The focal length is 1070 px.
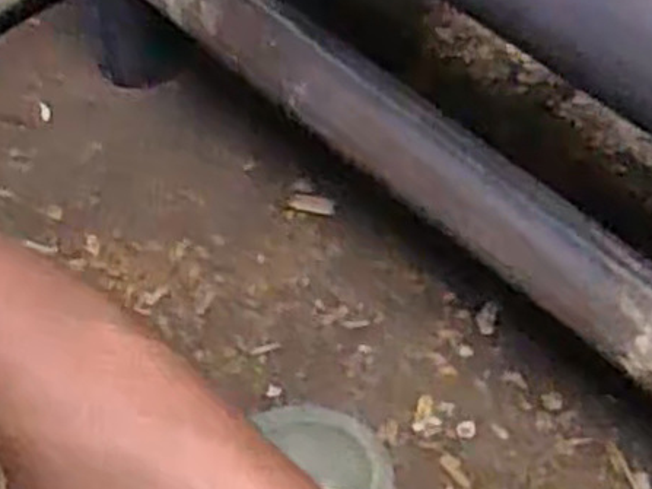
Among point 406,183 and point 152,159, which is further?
point 152,159

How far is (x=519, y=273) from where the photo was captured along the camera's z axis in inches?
24.07

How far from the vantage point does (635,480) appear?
2.230ft

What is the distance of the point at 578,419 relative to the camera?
27.69 inches

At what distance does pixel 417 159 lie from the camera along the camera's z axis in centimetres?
63.4

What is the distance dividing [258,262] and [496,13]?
34.5cm

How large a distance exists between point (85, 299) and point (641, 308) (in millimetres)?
348

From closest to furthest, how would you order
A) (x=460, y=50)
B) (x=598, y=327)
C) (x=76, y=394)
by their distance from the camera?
(x=76, y=394), (x=598, y=327), (x=460, y=50)

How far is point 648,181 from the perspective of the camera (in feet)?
2.733

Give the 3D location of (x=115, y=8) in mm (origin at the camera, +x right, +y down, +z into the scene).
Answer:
(-169, -189, 882)

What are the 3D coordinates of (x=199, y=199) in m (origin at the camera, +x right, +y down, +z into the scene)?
(-0.098, -0.035, 0.838)

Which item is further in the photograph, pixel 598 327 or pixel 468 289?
pixel 468 289

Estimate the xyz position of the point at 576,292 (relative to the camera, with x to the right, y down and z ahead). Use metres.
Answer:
(0.140, 0.027, 0.595)

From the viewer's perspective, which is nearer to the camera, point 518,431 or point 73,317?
point 73,317

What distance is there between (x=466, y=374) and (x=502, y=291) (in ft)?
0.236

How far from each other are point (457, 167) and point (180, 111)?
0.322 metres

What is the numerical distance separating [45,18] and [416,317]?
0.408 metres

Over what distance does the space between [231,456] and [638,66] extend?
25.0 centimetres

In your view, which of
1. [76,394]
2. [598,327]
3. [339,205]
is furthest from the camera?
[339,205]

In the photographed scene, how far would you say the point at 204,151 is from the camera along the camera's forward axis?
2.818ft

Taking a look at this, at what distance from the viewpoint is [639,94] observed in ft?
1.509

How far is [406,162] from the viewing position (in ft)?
2.094

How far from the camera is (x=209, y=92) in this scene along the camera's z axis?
0.874 m
